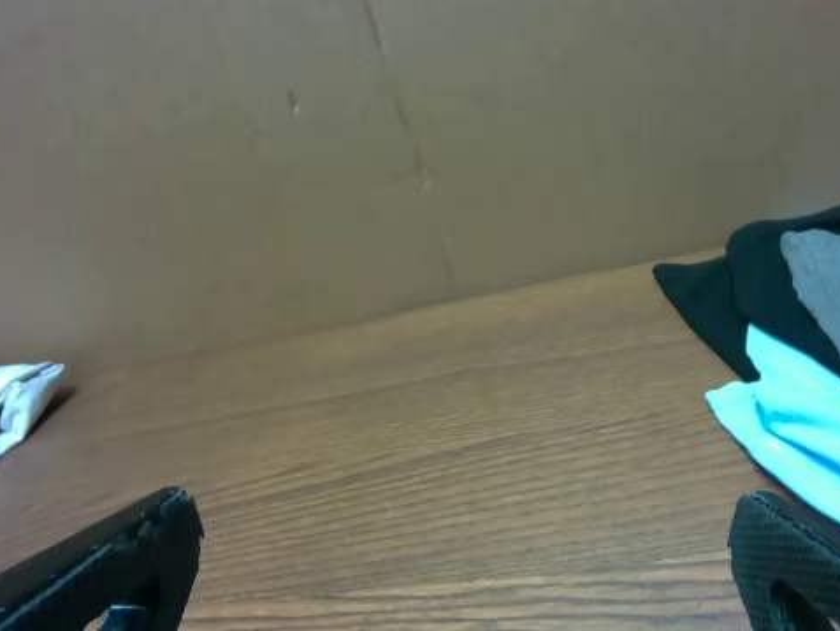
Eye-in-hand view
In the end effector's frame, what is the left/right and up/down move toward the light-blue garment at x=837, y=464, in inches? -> 7.7 in to the right; 4.9 in down
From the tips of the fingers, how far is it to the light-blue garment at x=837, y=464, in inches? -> 11.2 in
